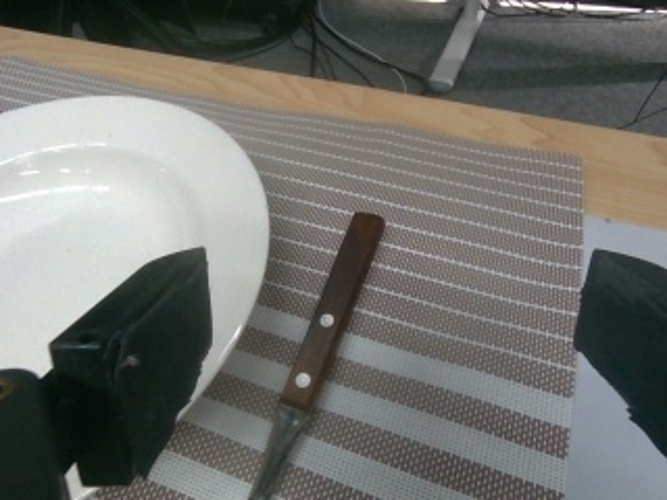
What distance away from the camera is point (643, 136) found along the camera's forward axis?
0.279 m

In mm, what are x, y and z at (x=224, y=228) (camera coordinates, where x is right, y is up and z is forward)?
(-47, 9, 197)

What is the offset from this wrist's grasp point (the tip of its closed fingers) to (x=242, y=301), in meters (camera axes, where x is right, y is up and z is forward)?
(-0.046, -0.012, 0.057)

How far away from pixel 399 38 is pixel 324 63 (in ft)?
0.884

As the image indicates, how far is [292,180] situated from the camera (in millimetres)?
252

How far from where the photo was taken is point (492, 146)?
269 millimetres

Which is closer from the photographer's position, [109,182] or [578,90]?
[109,182]

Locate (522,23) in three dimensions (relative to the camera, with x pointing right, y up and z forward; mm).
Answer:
(610, 732, 1438)

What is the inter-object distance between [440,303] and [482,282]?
23 millimetres

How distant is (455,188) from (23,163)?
22.7cm

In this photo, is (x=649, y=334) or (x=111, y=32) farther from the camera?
(x=111, y=32)

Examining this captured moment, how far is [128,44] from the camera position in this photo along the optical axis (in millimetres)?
1356

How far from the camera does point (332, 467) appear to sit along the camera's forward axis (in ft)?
0.540

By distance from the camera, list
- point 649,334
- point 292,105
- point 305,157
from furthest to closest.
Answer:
point 292,105, point 305,157, point 649,334

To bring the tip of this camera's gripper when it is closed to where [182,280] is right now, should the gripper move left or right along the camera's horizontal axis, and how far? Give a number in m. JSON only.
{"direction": "left", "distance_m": 0.038}

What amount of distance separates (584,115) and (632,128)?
11.9 centimetres

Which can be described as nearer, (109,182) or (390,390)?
(390,390)

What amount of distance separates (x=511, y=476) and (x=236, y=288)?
121 mm

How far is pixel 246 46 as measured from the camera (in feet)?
4.736

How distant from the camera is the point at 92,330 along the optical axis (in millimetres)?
63

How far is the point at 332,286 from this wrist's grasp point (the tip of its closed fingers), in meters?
0.089

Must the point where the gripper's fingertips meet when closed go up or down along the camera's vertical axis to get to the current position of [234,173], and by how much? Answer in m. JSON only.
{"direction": "up", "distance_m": 0.041}

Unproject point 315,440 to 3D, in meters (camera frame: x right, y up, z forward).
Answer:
(-0.007, -0.072, 0.171)

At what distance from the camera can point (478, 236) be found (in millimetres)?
220

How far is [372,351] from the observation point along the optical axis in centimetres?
19.0

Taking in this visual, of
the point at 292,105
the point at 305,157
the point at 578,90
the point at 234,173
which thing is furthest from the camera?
the point at 578,90

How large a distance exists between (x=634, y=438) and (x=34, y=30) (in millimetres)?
1482
